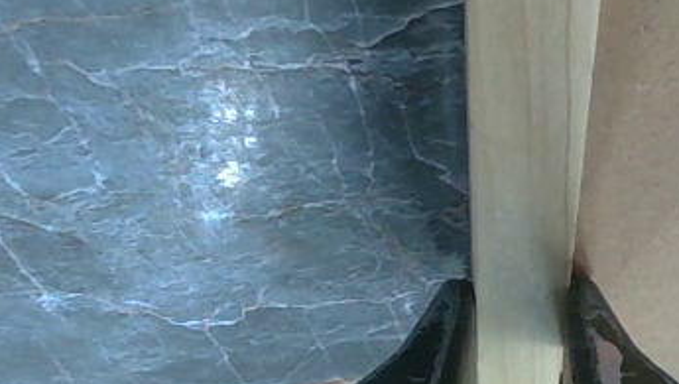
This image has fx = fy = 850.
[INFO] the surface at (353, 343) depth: 17 cm.
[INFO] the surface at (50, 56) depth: 13 cm.
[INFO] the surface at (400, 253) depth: 15 cm.
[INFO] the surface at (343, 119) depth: 13 cm.
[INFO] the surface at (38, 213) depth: 15 cm.
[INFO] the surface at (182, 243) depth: 15 cm.
